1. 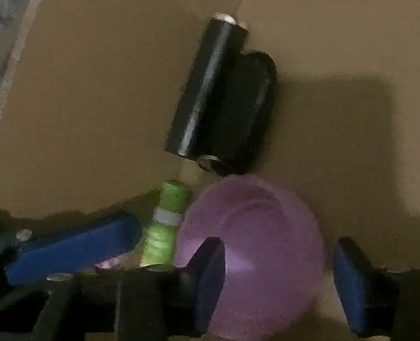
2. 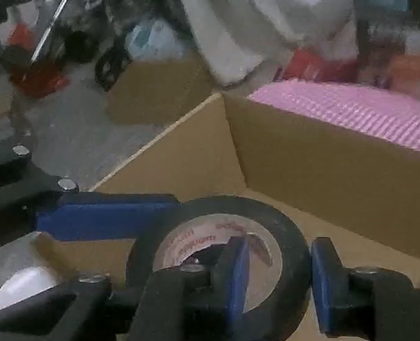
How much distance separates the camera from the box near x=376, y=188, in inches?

13.1 in.

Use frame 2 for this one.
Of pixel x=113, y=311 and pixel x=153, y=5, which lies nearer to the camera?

Pixel x=113, y=311.

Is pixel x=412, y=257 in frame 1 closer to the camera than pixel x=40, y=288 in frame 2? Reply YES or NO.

YES.

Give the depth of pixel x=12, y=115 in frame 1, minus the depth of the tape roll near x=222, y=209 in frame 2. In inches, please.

1.1 in.

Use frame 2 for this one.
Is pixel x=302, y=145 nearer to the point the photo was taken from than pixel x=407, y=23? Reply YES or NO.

YES.

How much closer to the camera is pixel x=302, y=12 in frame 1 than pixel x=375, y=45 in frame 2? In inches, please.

30.3 in.

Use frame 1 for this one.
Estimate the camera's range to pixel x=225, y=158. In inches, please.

8.8 in.

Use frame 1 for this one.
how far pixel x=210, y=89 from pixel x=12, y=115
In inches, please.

4.0 in.

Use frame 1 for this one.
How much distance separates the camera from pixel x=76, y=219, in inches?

9.1 in.

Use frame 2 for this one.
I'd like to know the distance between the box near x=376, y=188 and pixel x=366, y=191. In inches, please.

0.4 in.

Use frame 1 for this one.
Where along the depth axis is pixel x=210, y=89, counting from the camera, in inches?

9.3 in.

